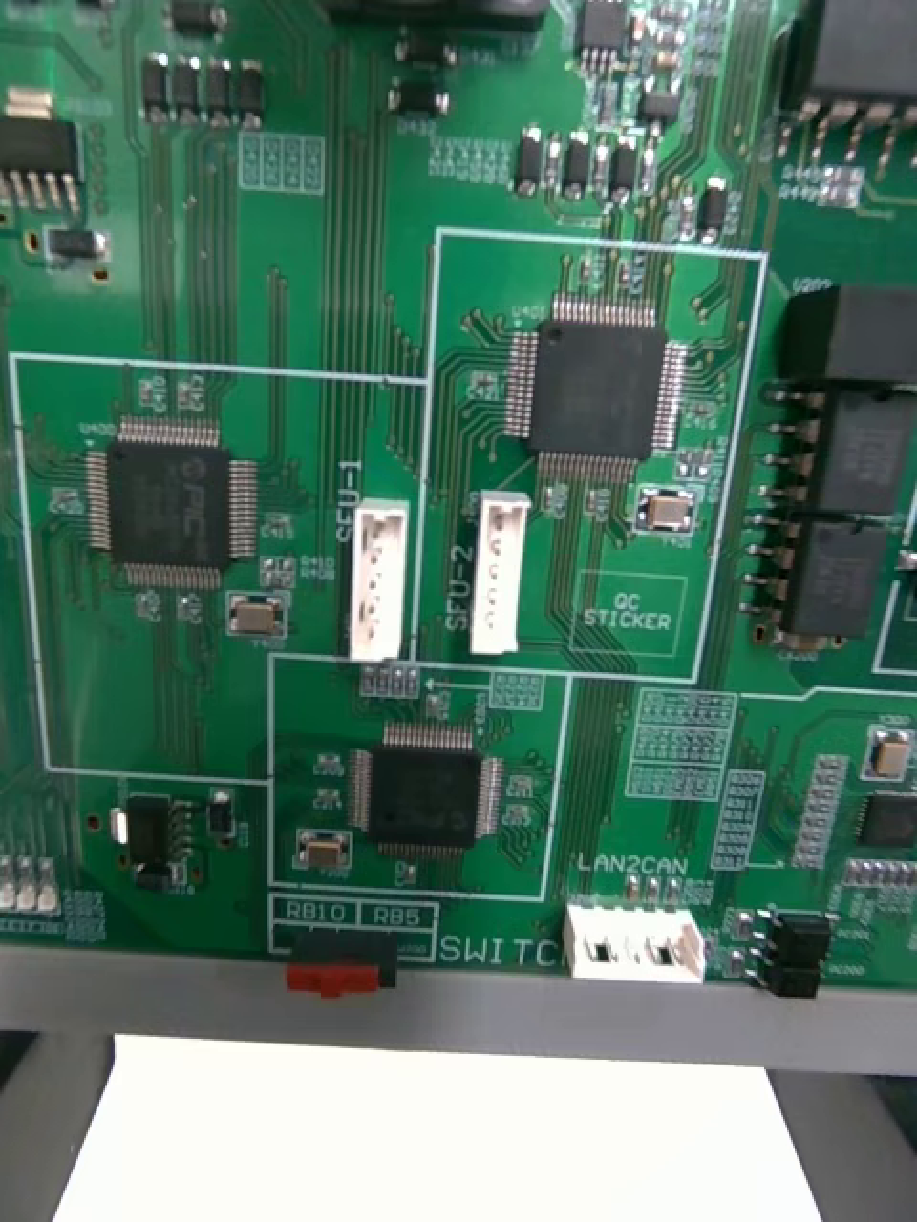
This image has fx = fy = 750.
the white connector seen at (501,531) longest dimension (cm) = 1.3
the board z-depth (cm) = 5.7
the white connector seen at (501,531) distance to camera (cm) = 6.0
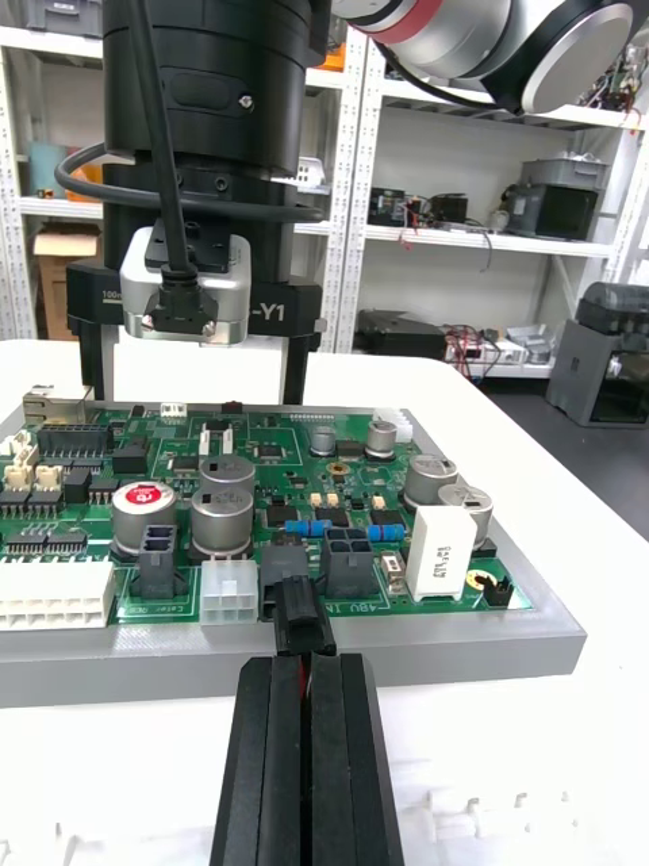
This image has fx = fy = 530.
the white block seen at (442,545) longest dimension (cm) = 2.6
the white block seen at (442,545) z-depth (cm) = 14.1
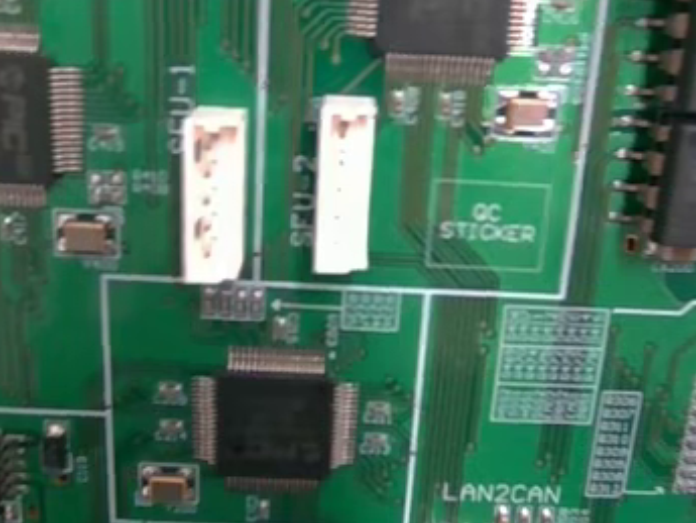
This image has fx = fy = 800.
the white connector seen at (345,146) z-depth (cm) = 5.8
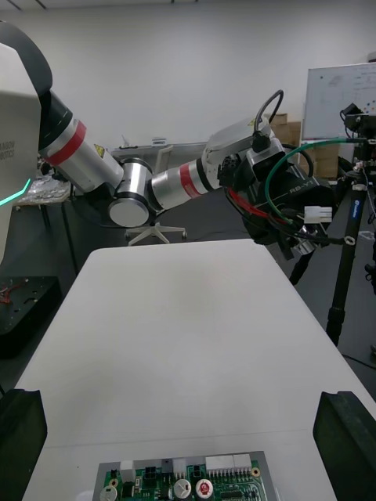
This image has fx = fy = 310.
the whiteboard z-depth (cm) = 396.2
